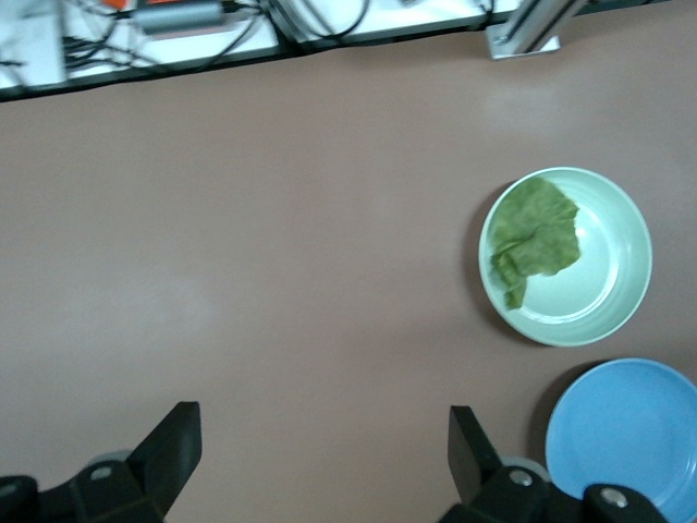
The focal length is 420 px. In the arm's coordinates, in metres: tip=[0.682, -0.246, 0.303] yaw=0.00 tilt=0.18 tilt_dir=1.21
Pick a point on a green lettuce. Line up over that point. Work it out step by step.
Green lettuce: at (534, 229)
Going straight down, the gripper lands at: (326, 345)
Offset right in the image ~ 0.238 m
Offset up in the image ~ 0.125 m
Image right, in the arm's axes = (cos(yaw), sin(yaw)) = (cos(0.00), sin(0.00)) = (1.000, 0.000)
Image up, in the arm's axes = (-sin(yaw), cos(yaw)) = (0.000, 1.000)
Move = offset right * image right + offset up * image up = 0.238 * (1.000, 0.000) + 0.125 * (0.000, 1.000) = (0.238, 0.125) m
Target = tip + move = (0.682, -0.246) + (0.238, 0.125) = (0.920, -0.121) m
Distance to move = sqrt(0.238**2 + 0.125**2) = 0.269 m
Lined up already (within 0.02 m)? 0.269 >= 0.02, so no
